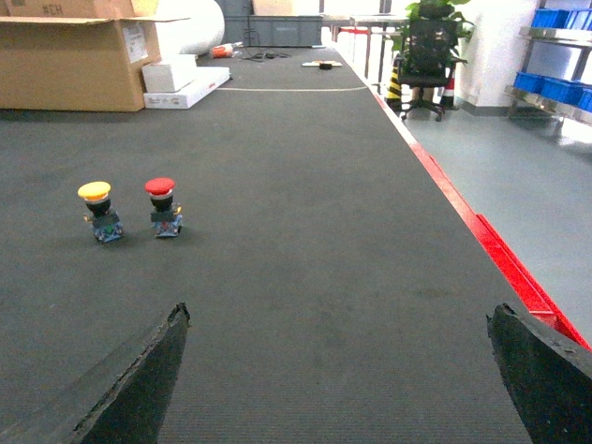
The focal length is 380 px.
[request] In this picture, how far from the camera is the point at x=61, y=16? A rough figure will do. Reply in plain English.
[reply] Depth: 1043 millimeters.
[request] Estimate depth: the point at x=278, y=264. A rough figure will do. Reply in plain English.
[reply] It's roughly 476 millimeters from the lens.
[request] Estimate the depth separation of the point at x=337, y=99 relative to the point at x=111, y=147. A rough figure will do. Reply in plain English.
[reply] Roughly 420 millimeters farther from the camera.
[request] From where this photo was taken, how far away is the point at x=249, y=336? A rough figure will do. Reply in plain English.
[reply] The depth is 372 millimeters.
